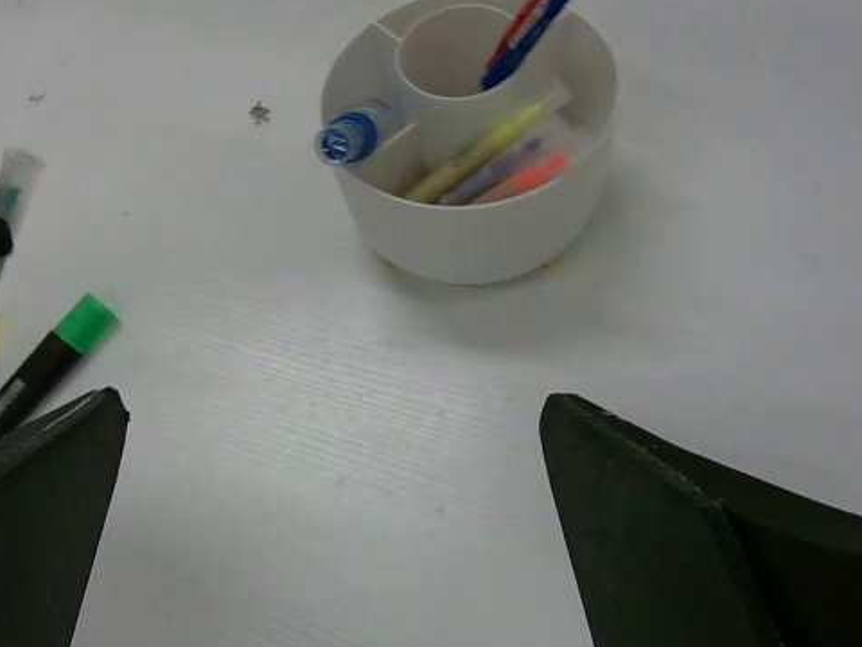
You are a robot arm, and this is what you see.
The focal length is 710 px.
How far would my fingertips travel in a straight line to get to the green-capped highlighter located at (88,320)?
12.6 in.
